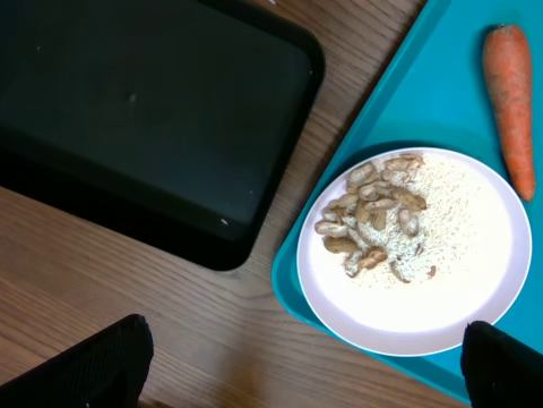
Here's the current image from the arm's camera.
- Less than 4 centimeters between the lens and the spot at pixel (531, 358)?
1) Yes
2) No
- 2) No
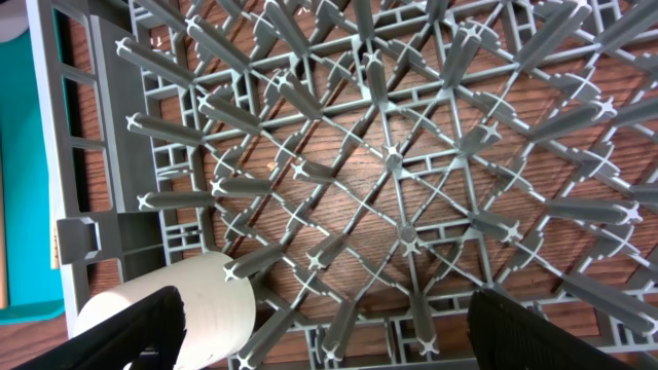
- Less than 10 centimeters between the lens and the spot at pixel (630, 178)?
1) No
2) Yes
- 1) No
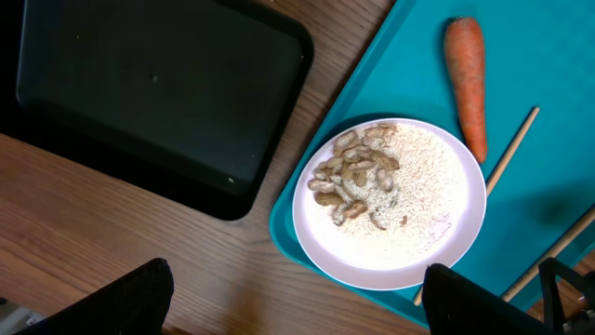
- Less than 20 centimeters between the lens and the spot at pixel (165, 200)?
1) No
2) Yes
- 1) No
